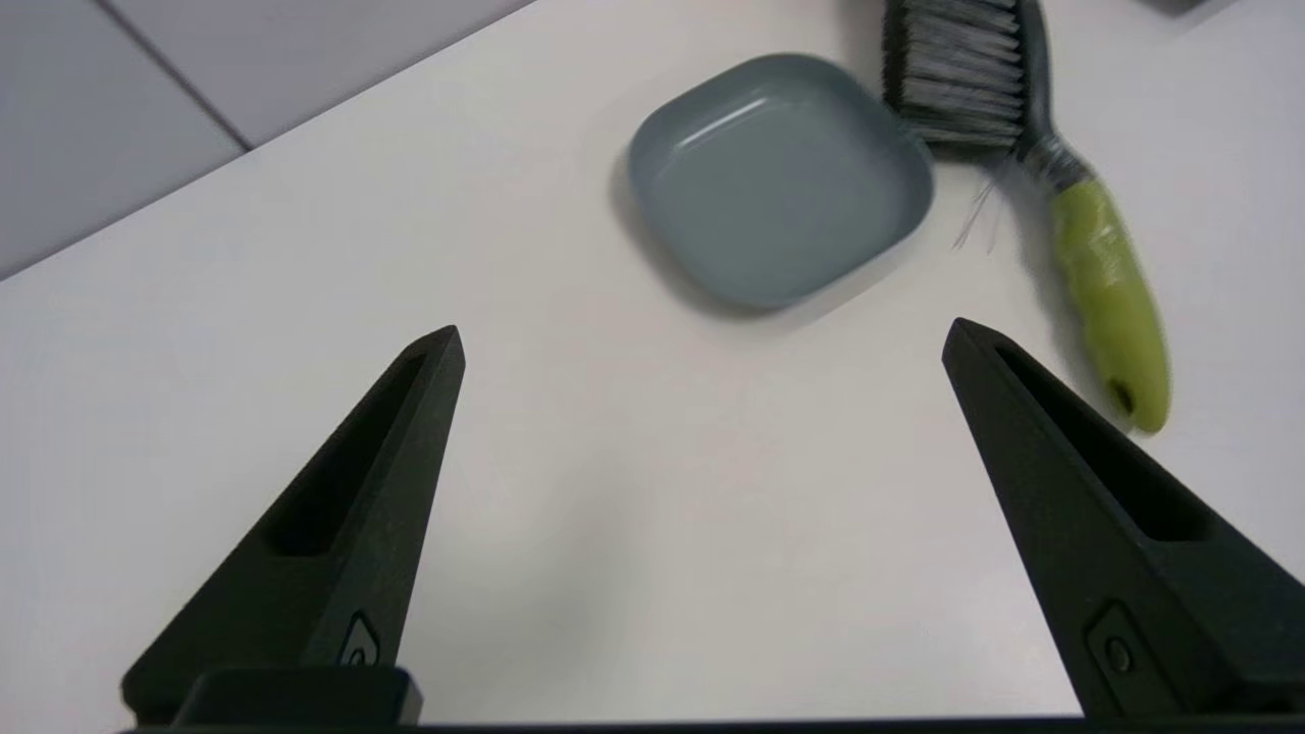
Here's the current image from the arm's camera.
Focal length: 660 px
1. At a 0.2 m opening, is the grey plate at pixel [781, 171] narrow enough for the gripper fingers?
yes
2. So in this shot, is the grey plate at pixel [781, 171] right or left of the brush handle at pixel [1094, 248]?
left
